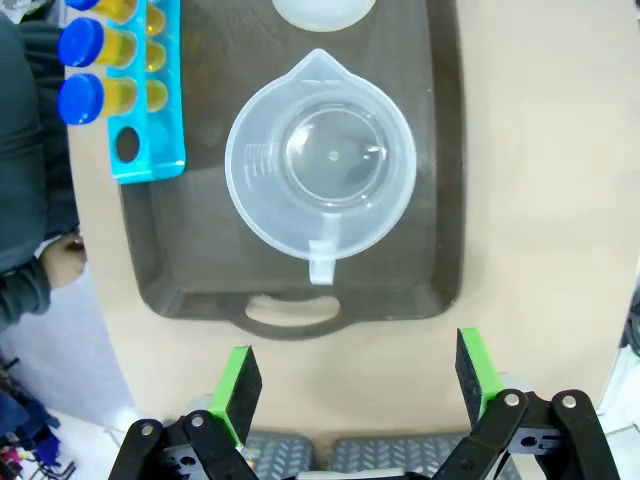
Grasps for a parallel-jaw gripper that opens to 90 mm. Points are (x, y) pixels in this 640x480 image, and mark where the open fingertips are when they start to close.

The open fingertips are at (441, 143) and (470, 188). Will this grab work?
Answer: No

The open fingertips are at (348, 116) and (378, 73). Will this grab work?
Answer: Yes

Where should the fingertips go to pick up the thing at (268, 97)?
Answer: [[352, 201], [382, 244]]

